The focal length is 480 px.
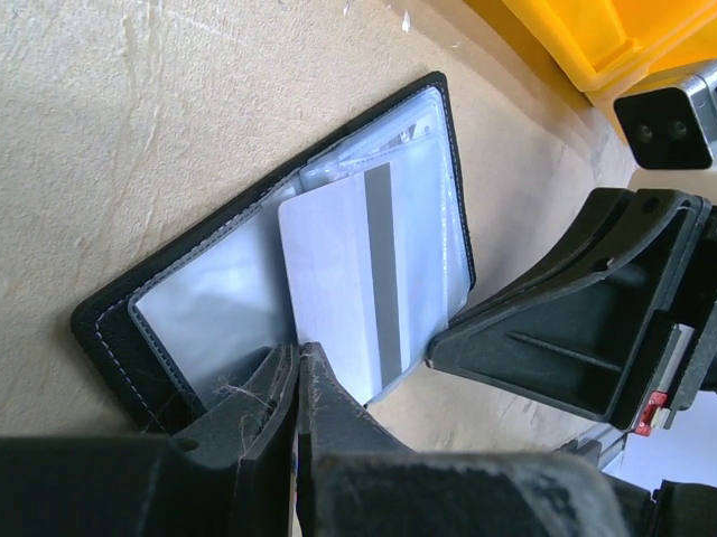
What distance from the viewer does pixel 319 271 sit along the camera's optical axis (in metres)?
0.15

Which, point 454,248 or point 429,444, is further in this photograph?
point 429,444

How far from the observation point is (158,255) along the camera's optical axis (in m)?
0.12

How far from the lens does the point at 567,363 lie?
213mm

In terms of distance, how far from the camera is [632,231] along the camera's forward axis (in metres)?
0.21

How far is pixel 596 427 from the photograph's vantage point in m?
0.56

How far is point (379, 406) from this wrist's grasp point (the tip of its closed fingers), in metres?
0.07

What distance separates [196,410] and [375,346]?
72 millimetres

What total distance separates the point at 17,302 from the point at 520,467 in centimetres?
10.2

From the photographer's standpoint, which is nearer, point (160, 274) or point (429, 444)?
point (160, 274)

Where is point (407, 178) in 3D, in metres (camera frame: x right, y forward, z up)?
(0.017, 0.175, 0.032)

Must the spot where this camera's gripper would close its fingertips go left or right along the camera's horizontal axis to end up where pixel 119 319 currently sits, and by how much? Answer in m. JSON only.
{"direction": "left", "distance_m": 0.037}

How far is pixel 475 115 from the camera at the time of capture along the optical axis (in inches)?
8.94

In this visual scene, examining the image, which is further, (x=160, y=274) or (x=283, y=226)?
(x=283, y=226)

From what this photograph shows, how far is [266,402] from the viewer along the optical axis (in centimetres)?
9.2

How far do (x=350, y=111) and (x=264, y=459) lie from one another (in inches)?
4.99

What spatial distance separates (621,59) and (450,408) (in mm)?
192

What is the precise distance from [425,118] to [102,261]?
0.13 metres

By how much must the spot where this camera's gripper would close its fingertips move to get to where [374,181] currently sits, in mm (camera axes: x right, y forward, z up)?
(23, 15, 55)

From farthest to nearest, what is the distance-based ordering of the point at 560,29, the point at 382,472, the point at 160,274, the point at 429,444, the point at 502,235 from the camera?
the point at 502,235 > the point at 429,444 > the point at 560,29 > the point at 160,274 > the point at 382,472

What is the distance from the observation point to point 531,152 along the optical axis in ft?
0.94

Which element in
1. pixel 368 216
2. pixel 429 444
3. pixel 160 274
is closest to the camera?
pixel 160 274

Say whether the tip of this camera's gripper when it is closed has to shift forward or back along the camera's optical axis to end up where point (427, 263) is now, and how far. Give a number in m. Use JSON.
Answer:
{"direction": "forward", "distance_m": 0.047}

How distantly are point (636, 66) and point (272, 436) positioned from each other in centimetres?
25.8

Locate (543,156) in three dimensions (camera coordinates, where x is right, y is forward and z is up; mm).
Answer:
(112, 301, 68)

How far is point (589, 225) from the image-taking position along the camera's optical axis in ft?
0.76

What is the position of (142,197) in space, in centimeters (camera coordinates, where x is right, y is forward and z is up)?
(-5.1, 11.1, 1.7)
